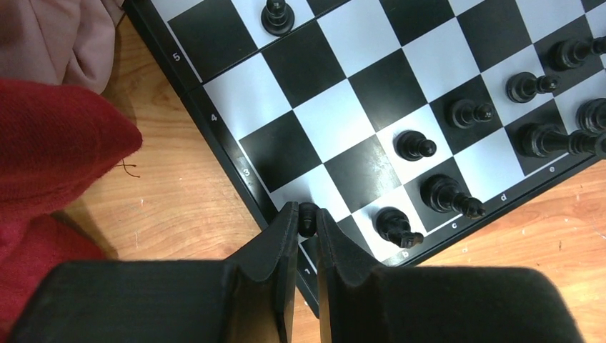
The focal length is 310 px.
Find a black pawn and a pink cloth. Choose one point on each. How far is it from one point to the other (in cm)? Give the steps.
Black pawn: pixel (524, 86), depth ≈ 15.4 cm
Pink cloth: pixel (57, 32), depth ≈ 11.4 cm
Difference in the image plane ≈ 20.3 cm
Depth difference = 15.4 - 11.4 = 4.0 cm
Distance = √(difference in the image plane² + depth difference²) = √(20.3² + 4.0²) = 20.7 cm
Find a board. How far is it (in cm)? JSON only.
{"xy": [304, 100], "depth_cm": 15.5}
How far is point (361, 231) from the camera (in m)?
0.17
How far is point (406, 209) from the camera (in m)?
0.17
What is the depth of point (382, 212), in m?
0.17
